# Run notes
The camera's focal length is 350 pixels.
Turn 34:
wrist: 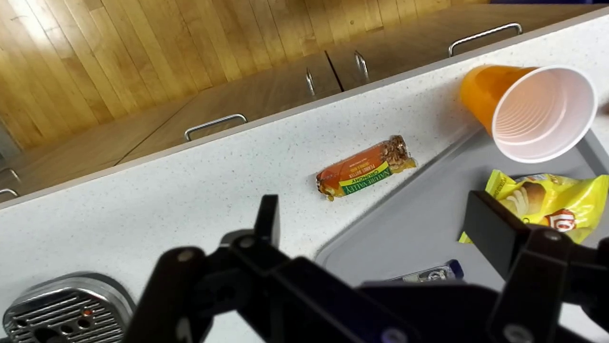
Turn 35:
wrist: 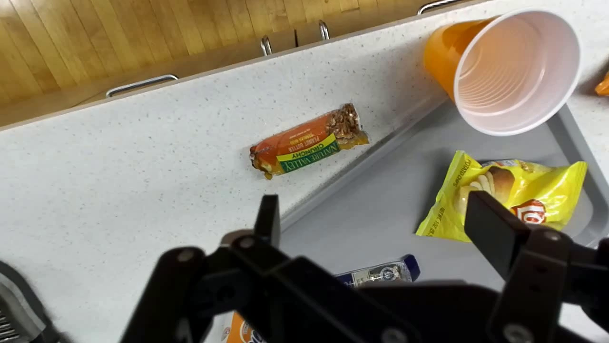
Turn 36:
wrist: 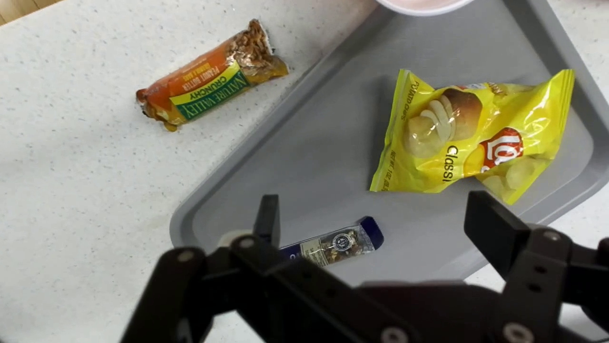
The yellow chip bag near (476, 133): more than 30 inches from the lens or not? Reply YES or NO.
NO.
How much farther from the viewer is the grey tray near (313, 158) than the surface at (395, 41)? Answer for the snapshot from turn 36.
1.9 inches.
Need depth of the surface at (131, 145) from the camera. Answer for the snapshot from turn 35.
15.3 inches.
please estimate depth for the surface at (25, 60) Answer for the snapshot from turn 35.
46.4 inches.
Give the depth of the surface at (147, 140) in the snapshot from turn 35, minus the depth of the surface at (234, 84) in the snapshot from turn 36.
3.9 inches.
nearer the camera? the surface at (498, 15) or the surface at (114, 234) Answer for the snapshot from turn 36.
The surface at (498, 15).
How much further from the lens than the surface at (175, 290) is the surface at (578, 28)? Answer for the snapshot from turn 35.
10.3 inches.
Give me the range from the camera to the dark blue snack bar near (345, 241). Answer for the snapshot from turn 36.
14.9 inches.
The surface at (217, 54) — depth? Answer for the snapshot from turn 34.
49.3 inches.
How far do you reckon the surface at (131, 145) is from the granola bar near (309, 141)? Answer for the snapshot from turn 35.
7.9 inches.
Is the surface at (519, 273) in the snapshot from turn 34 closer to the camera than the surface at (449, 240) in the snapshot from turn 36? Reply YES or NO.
YES.
